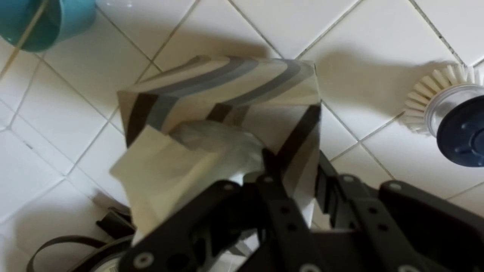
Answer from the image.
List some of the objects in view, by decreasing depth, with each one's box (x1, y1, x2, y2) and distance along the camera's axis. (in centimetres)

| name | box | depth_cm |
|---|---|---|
| wooden stick | [0, 0, 49, 81] | 28.3 |
| scrub brush | [401, 64, 484, 137] | 25.8 |
| teal cup | [0, 0, 96, 52] | 25.6 |

